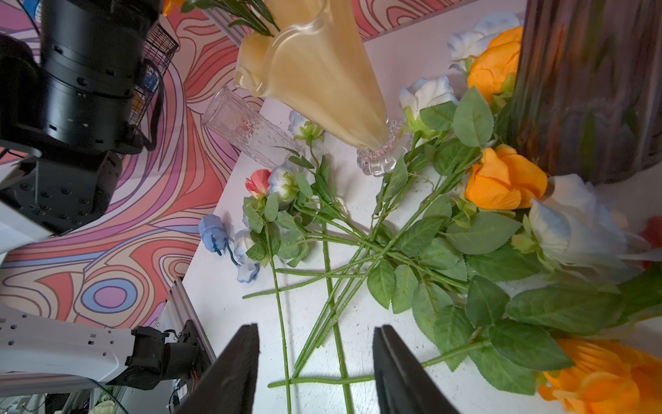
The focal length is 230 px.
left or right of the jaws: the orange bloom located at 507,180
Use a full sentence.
With the gripper as reference, the orange bloom located at 507,180 sits to the right.
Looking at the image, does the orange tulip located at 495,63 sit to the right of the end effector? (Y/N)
Y.
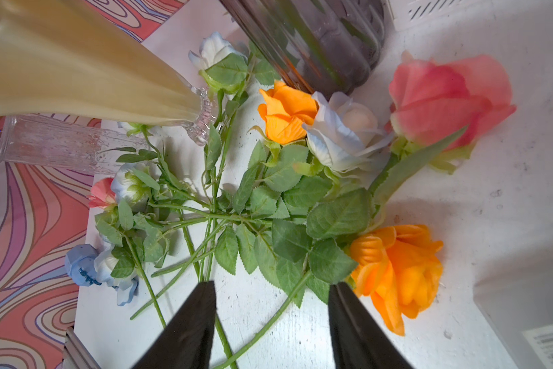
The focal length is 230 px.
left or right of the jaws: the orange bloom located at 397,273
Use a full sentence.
With the gripper as reference, the orange bloom located at 397,273 sits to the right.
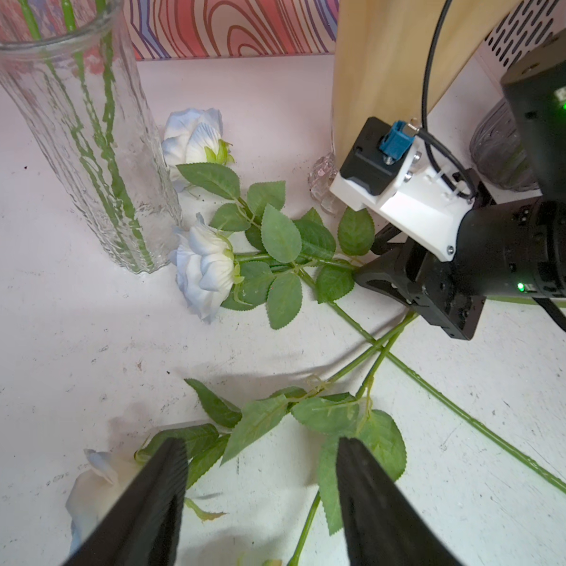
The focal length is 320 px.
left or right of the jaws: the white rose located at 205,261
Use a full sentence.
With the gripper as reference, the white rose located at 205,261 sits to the left.
